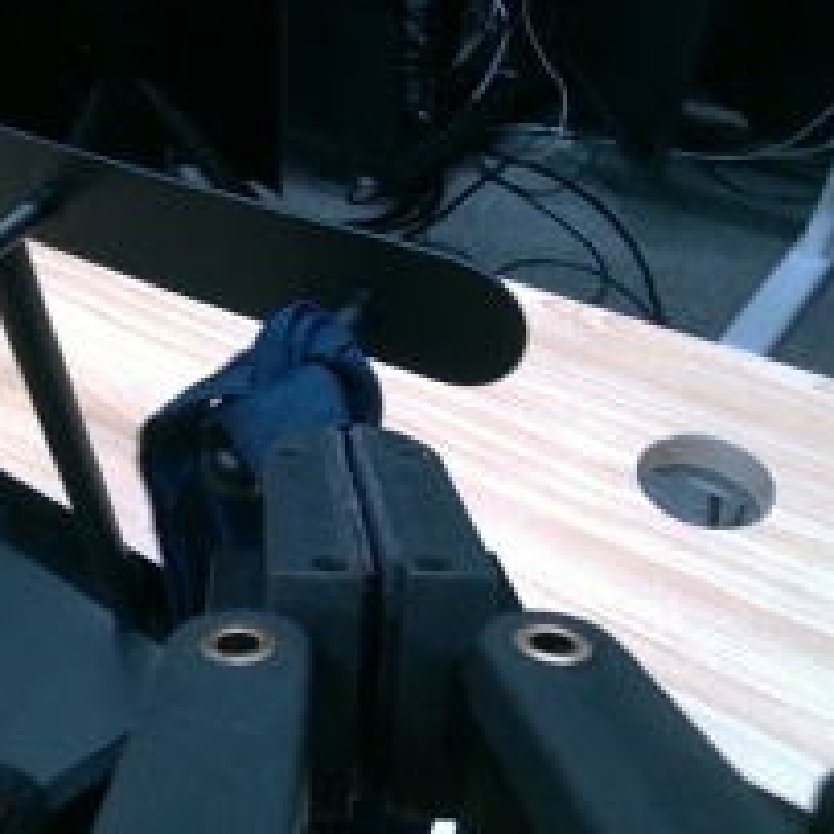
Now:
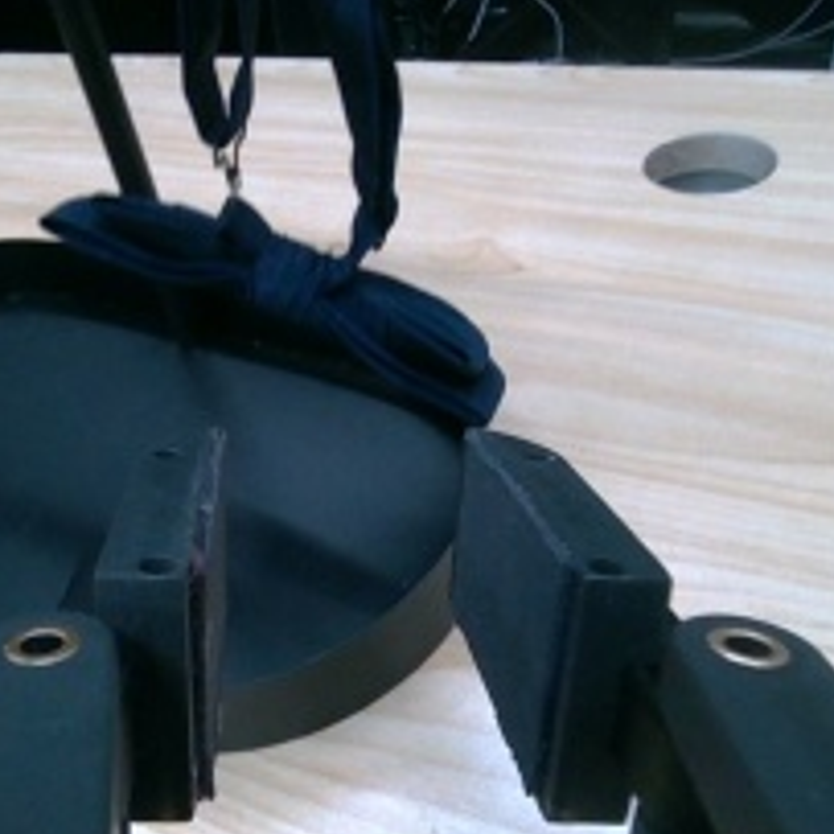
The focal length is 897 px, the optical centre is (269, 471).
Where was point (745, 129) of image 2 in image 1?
[747, 441]
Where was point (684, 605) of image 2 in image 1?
out of view
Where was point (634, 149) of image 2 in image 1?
[630, 442]
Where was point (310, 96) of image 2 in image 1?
hidden
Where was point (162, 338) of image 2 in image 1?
[99, 603]
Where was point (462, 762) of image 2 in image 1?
out of view
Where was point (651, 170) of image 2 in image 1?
[643, 466]
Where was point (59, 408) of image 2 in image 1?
out of view
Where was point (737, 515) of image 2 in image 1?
out of view
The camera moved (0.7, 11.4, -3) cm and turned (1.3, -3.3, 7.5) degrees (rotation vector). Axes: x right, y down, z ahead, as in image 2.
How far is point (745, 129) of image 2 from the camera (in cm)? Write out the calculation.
Match in image 1: (747, 441)
Lens distortion: small
Corrected for the turn = (747, 441) rotated by (-1.3, 3.3, -7.5) degrees = (808, 393)
Parallax in y = 393 - 129 = 264 px
Pixels from centre = 393 - 471 = -78 px
Depth = (focal length · move down - pixels from centre · move ahead) / parallax = (897 · 11.4 - (-78) · (-3)) / 264 = (10225.8 - 234) / 264 = 9991.8 / 264 = 37.8 cm
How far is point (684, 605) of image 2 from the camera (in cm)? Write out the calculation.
Match in image 1: out of view, so can't triangulate
Estimated depth ≈ 22.4 cm
